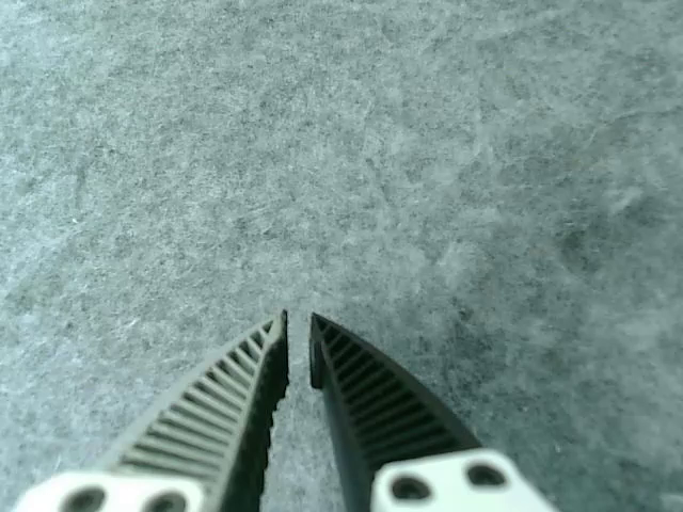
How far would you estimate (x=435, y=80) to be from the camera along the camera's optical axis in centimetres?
19.4

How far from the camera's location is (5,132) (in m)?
0.21

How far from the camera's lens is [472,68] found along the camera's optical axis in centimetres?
19.4

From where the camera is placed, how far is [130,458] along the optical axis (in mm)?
78

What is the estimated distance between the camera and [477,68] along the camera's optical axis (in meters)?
0.19

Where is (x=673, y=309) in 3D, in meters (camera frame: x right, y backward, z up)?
(0.111, -0.161, -0.017)

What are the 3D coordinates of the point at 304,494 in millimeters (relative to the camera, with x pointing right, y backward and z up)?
(-12, -161, -78)

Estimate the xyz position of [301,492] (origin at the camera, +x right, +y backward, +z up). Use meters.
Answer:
(-0.013, -0.161, -0.078)

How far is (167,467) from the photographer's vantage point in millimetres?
77

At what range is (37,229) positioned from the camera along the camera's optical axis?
19.7 cm

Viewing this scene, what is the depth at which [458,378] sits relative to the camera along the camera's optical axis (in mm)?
166

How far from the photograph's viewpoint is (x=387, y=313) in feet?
0.58
